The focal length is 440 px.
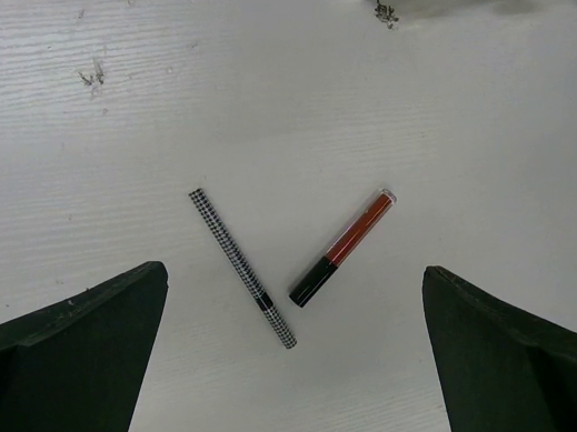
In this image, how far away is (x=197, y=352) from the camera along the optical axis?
29.7cm

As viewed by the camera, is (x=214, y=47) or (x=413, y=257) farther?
(x=413, y=257)

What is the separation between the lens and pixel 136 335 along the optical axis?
12.7 centimetres

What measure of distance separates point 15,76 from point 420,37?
0.26m

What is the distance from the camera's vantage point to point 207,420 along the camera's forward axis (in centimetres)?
30.4

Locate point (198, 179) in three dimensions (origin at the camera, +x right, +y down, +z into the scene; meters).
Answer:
(-0.058, -0.024, 0.285)

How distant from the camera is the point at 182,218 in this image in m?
0.29

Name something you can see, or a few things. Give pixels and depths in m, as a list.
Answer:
- red pencil (344, 247): 0.305 m
- black checked pencil (242, 267): 0.293 m

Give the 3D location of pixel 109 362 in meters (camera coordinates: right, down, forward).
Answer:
(-0.045, 0.037, 0.111)

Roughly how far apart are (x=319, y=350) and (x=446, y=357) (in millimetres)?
207

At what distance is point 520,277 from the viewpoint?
354 millimetres

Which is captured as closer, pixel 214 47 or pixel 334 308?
pixel 214 47

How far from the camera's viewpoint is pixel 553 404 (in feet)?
0.22

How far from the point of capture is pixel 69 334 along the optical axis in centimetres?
9.3

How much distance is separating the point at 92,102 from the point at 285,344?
0.20 meters

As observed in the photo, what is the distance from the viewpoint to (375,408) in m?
0.33

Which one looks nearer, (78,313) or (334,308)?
(78,313)

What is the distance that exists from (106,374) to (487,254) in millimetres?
313
